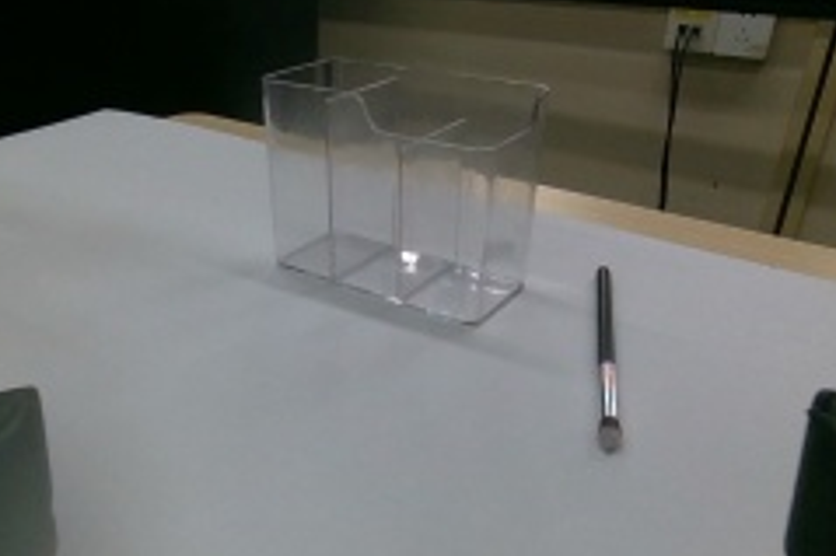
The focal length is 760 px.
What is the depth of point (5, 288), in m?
0.403
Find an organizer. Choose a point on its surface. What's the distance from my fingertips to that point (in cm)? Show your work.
Where the fingertips would meet: at (408, 406), depth ~ 11.2 cm
Organizer: at (404, 145), depth ~ 33.4 cm
Ahead = object depth - fingertip depth = 33.4 - 11.2 = 22.2 cm
Right of the fingertips ~ 1.6 cm
Down from the fingertips ~ -10.2 cm
Straight-line distance = sqrt(ahead**2 + right**2 + down**2) = sqrt(22.2**2 + 1.6**2 + (-10.2)**2) = 24.5 cm
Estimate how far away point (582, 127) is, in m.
1.508
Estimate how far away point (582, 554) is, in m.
0.238
